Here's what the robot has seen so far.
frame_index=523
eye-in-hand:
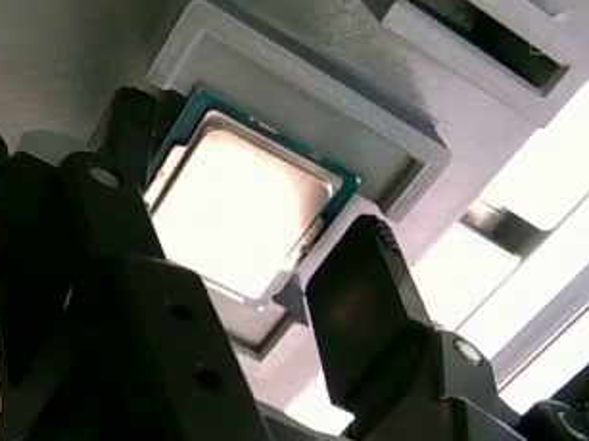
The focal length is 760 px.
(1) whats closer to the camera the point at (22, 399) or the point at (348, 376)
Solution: The point at (22, 399)
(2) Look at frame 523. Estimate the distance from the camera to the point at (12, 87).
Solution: 14.3 cm
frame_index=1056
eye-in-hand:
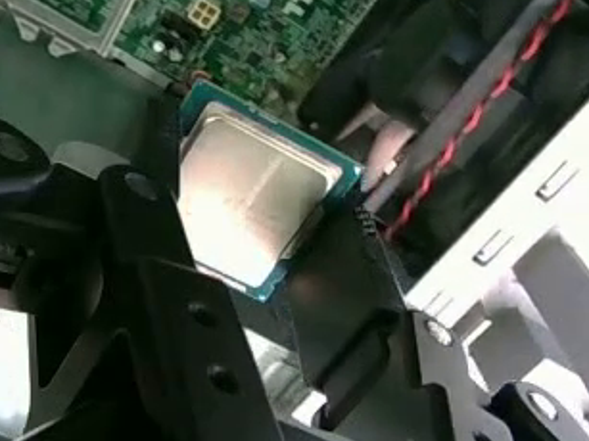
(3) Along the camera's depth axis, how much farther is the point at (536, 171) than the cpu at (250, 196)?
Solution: 3.8 cm
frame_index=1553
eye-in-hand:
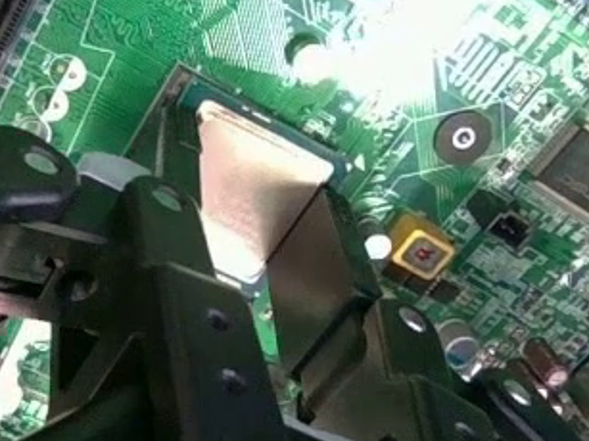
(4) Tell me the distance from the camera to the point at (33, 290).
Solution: 10.4 cm
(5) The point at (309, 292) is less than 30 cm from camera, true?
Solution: Yes
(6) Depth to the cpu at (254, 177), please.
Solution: 15.4 cm
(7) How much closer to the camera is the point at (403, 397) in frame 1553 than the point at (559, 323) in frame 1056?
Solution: 27.5 cm
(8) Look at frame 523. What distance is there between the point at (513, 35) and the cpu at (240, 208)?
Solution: 5.6 cm
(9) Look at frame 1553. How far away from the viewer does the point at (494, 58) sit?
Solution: 15.8 cm
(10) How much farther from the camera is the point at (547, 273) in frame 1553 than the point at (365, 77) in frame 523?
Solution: 3.5 cm
